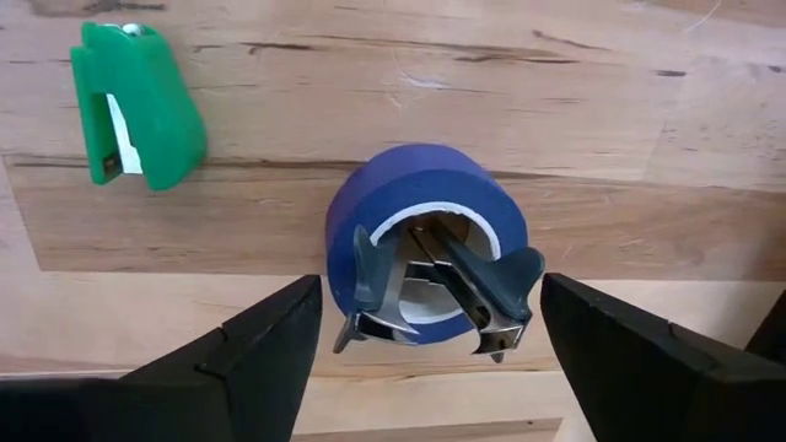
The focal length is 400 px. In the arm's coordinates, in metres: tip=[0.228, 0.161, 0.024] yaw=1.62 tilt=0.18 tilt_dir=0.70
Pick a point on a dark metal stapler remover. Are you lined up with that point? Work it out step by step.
Dark metal stapler remover: at (442, 285)
Going straight down, the gripper lands at: (440, 286)
Gap right in the image ≈ 0.002 m
Gap up in the image ≈ -0.001 m
Image right, in the arm's axes = (cos(yaw), sin(yaw)) = (cos(1.62), sin(1.62)) = (-0.049, 0.999)
Image up, in the arm's axes = (-sin(yaw), cos(yaw)) = (-0.999, -0.049)
Move = gap right × image right + gap up × image up = 0.002 × (-0.049, 0.999) + (-0.001) × (-0.999, -0.049) = (0.001, 0.002) m
Target = tip + move = (0.228, 0.161) + (0.001, 0.002) = (0.229, 0.163) m
Length of the move = √(0.001² + 0.002²) = 0.002 m
Lined up (within 0.02 m)? 0.002 < 0.02, so yes
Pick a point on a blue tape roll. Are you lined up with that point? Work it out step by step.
Blue tape roll: at (426, 233)
Going straight down, the gripper lands at: (440, 286)
Gap right in the image ≈ -0.002 m
Gap up in the image ≈ 0.009 m
Image right, in the arm's axes = (cos(yaw), sin(yaw)) = (cos(1.62), sin(1.62)) = (-0.049, 0.999)
Image up, in the arm's axes = (-sin(yaw), cos(yaw)) = (-0.999, -0.049)
Move = gap right × image right + gap up × image up = -0.002 × (-0.049, 0.999) + 0.009 × (-0.999, -0.049) = (-0.009, -0.002) m
Target = tip + move = (0.228, 0.161) + (-0.009, -0.002) = (0.219, 0.159) m
Length of the move = √((-0.009)² + (-0.002)²) = 0.009 m
Lined up (within 0.02 m)? 0.009 < 0.02, so yes
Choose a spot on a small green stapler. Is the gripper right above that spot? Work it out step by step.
Small green stapler: at (129, 103)
Going straight down, the gripper lands at: (440, 286)
Gap right in the image ≈ -0.075 m
Gap up in the image ≈ 0.048 m
Image right, in the arm's axes = (cos(yaw), sin(yaw)) = (cos(1.62), sin(1.62)) = (-0.049, 0.999)
Image up, in the arm's axes = (-sin(yaw), cos(yaw)) = (-0.999, -0.049)
Move = gap right × image right + gap up × image up = -0.075 × (-0.049, 0.999) + 0.048 × (-0.999, -0.049) = (-0.044, -0.077) m
Target = tip + move = (0.228, 0.161) + (-0.044, -0.077) = (0.184, 0.084) m
Length of the move = √((-0.044)² + (-0.077)²) = 0.089 m
Lined up (within 0.02 m)? 0.089 ≥ 0.02, so no
